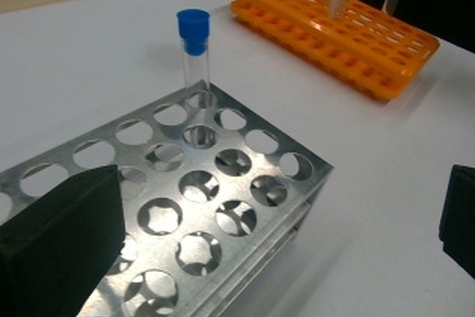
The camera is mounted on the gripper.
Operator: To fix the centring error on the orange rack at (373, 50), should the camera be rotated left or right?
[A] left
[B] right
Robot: B
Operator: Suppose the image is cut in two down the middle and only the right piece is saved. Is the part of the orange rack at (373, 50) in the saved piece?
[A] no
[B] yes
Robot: B
